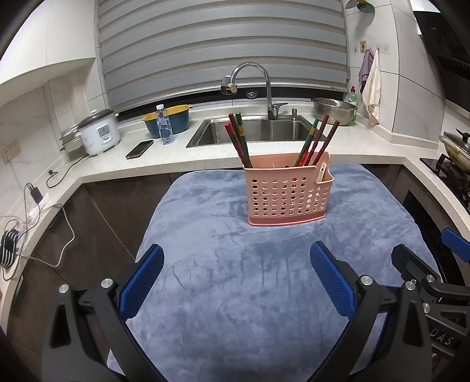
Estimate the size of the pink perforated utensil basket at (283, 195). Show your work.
Physical size ≈ 15.7 cm
Edge pixels: (287, 153), (292, 224)
Size in pixels = √((292 - 287)² + (224 - 153)²) = 71 px
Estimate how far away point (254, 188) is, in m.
0.35
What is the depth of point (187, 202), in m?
0.49
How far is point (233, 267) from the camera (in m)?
0.32
